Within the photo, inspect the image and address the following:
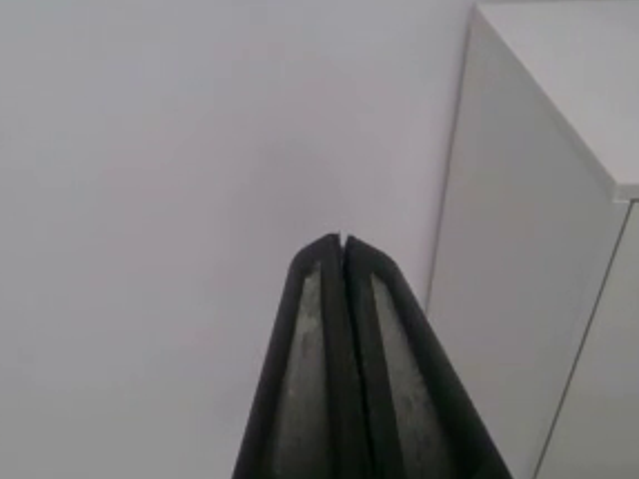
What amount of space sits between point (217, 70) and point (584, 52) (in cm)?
28.0

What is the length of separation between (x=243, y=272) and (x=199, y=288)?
4.9 centimetres

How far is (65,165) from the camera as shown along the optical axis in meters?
0.641

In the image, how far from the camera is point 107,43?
58.2cm

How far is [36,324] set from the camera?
2.436 feet

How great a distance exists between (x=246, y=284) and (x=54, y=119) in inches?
9.58

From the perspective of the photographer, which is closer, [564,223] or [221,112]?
[564,223]

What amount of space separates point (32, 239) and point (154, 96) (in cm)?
19.1

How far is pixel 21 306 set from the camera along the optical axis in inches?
28.66

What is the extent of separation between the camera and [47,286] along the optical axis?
0.716 metres

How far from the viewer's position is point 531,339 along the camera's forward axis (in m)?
0.495

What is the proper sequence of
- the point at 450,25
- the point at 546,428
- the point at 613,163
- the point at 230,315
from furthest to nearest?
1. the point at 230,315
2. the point at 450,25
3. the point at 546,428
4. the point at 613,163

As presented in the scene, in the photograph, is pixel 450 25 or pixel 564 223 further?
pixel 450 25

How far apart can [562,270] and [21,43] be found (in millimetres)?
435

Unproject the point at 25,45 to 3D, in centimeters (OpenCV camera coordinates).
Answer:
(-23.1, -15.2, 57.6)

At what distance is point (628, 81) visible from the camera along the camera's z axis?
18.12 inches

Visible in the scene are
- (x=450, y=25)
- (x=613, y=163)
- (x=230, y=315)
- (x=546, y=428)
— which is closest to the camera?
(x=613, y=163)

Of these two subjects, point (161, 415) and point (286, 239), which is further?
point (161, 415)

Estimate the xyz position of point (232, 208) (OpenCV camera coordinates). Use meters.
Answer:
(-0.082, -0.029, 0.686)

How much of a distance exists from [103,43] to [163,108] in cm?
7.0

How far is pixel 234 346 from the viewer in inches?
31.20

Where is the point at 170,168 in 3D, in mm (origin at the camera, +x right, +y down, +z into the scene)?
(-134, -63, 653)

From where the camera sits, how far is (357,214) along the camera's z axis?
703mm
